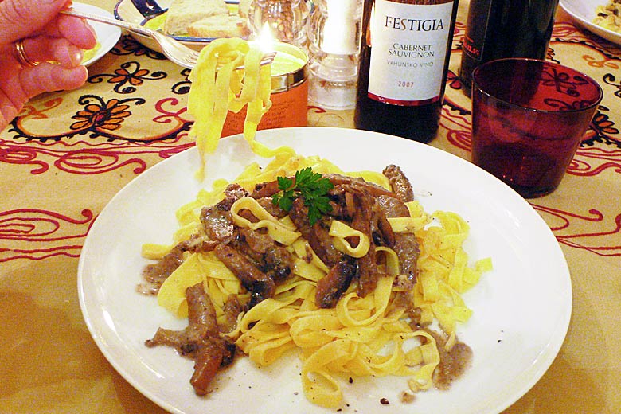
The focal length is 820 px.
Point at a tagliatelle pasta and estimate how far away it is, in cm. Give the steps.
Pixel: (353, 315)
Edges: (142, 251), (467, 318)
Size in pixels = sqrt((467 - 142)**2 + (318 - 251)**2) = 332 px
Physical size ~ 19.3 cm
Distance from the camera = focal length * physical size / size in pixels = 820 * 19.3 / 332 = 47.7 cm
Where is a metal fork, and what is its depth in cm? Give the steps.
Pixel: (161, 38)
Edges: (62, 11), (271, 62)
Size in pixels = sqrt((271 - 62)**2 + (62 - 11)**2) = 215 px
Physical size ~ 14.8 cm
Distance from the camera = focal length * physical size / size in pixels = 820 * 14.8 / 215 = 56.4 cm
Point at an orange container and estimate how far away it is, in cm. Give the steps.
Pixel: (281, 93)
Edges: (224, 136), (307, 55)
Size in pixels = sqrt((307 - 224)**2 + (136 - 55)**2) = 116 px
Physical size ~ 8.6 cm
Distance from the camera = focal length * physical size / size in pixels = 820 * 8.6 / 116 = 60.8 cm
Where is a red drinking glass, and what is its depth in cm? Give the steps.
Pixel: (529, 120)
Edges: (513, 189), (545, 61)
Size in pixels = sqrt((545 - 513)**2 + (189 - 61)**2) = 132 px
Physical size ~ 9.2 cm
Distance from the camera = focal length * physical size / size in pixels = 820 * 9.2 / 132 = 57.2 cm
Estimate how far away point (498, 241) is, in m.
0.504
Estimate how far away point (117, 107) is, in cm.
68.4
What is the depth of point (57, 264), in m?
0.514
